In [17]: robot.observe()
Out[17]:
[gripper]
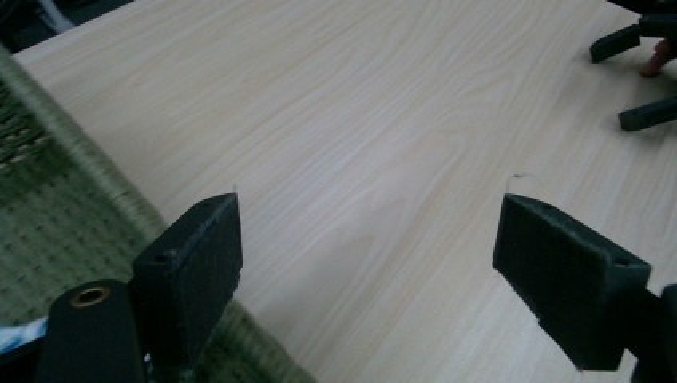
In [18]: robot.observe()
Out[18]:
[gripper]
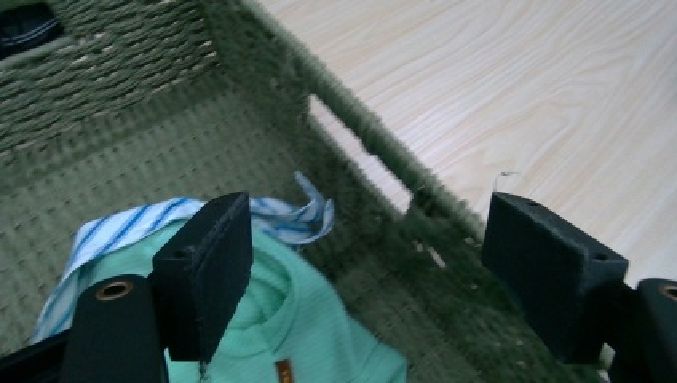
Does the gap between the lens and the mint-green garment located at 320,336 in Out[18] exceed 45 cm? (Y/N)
N
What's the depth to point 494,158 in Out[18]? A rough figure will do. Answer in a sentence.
Along the camera's viewing axis, point 494,158 in Out[18] is 28 cm out.
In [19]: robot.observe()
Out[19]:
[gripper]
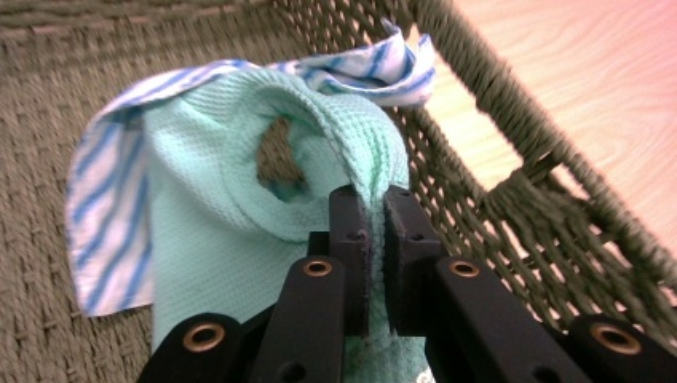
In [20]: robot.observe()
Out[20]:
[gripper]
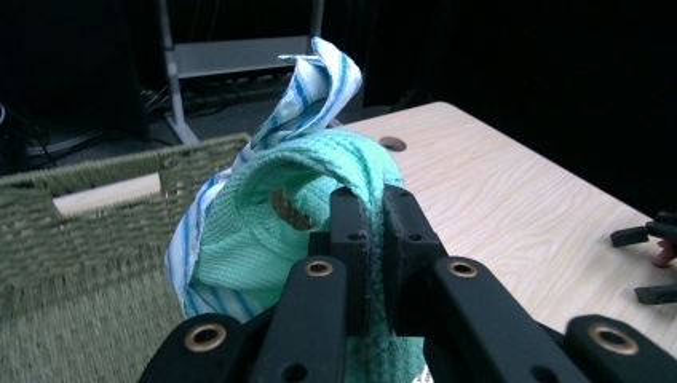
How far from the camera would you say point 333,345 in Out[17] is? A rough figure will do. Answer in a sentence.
The image puts point 333,345 in Out[17] at a depth of 21 cm.
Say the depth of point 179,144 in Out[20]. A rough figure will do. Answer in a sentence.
Point 179,144 in Out[20] lies at roughly 160 cm from the camera.
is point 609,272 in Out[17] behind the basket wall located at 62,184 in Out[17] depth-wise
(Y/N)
N
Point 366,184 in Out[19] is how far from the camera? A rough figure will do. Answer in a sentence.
The distance between the lens and point 366,184 in Out[19] is 10 cm.
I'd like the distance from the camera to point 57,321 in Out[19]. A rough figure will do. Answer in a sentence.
The camera sees point 57,321 in Out[19] at a depth of 16 cm.
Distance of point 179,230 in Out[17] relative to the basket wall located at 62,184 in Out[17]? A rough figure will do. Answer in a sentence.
In the real scene, the basket wall located at 62,184 in Out[17] and point 179,230 in Out[17] are separated by 24 cm, point to point.
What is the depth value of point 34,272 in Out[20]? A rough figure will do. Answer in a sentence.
Seen from the camera, point 34,272 in Out[20] lies at a depth of 30 cm.
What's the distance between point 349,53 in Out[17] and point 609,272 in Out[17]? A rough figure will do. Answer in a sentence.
From point 349,53 in Out[17] to point 609,272 in Out[17] it is 33 cm.
